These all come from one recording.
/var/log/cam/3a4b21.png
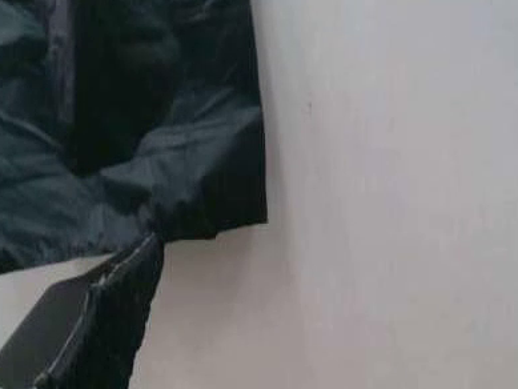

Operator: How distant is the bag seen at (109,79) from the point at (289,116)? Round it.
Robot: Close to 8 inches.
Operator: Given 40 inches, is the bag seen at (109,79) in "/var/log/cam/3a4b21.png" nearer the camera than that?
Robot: Yes.
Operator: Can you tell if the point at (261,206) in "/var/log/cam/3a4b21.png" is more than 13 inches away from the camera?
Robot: Yes.
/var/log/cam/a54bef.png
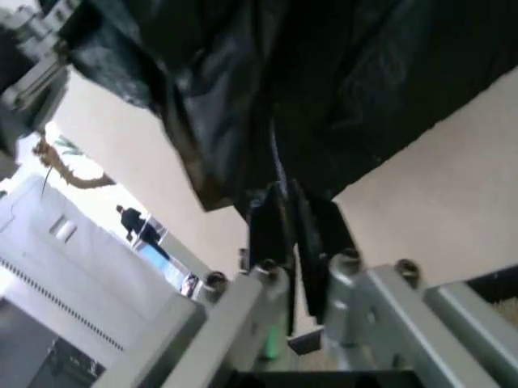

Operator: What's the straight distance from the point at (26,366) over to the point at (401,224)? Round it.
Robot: Just about 138 inches.
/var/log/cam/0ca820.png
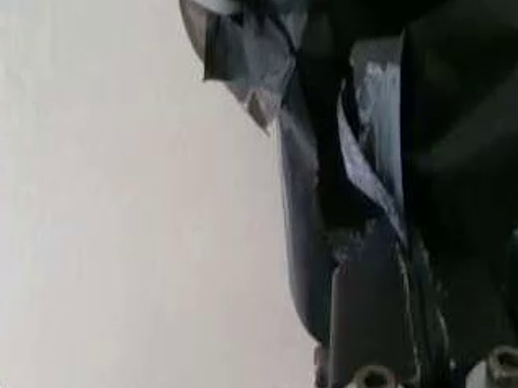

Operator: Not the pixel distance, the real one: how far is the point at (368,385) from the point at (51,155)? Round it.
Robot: The distance is about 14 inches.
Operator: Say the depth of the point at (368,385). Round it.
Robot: Looks like 4 inches.
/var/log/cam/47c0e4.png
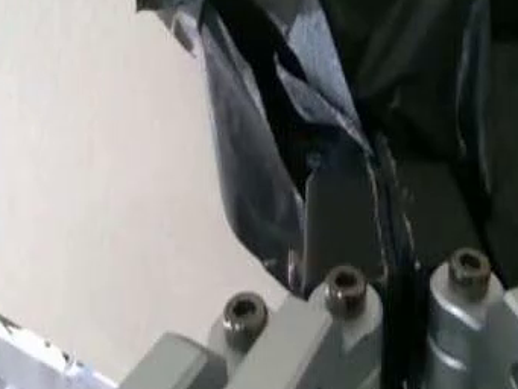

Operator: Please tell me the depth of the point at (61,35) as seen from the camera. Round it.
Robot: Approximately 13 inches.
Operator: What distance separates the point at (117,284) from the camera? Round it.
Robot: Maybe 21 inches.
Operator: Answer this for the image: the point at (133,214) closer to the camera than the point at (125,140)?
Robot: No.
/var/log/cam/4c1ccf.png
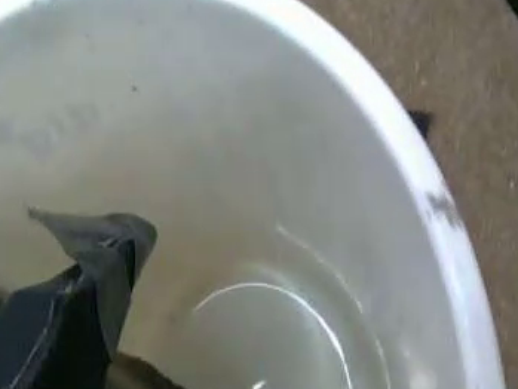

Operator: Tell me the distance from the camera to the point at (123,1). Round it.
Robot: I'd say 8 inches.
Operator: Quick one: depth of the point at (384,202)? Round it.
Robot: Close to 7 inches.
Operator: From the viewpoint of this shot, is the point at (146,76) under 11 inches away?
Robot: Yes.
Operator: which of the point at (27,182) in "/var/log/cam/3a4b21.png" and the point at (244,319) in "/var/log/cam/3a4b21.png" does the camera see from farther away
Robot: It's the point at (244,319) in "/var/log/cam/3a4b21.png".
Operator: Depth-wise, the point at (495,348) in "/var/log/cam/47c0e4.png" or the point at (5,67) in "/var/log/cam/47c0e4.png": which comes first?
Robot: The point at (495,348) in "/var/log/cam/47c0e4.png" sits closer.
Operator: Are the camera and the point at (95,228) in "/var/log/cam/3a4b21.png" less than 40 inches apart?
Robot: Yes.
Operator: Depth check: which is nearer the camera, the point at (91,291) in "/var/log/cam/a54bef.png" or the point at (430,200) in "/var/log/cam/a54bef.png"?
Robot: The point at (430,200) in "/var/log/cam/a54bef.png" is nearer the lens.
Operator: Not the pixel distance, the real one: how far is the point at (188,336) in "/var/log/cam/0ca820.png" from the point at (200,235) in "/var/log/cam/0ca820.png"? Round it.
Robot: That's roughly 4 inches.
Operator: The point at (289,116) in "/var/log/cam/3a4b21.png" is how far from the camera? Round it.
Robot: Estimated at 21 inches.
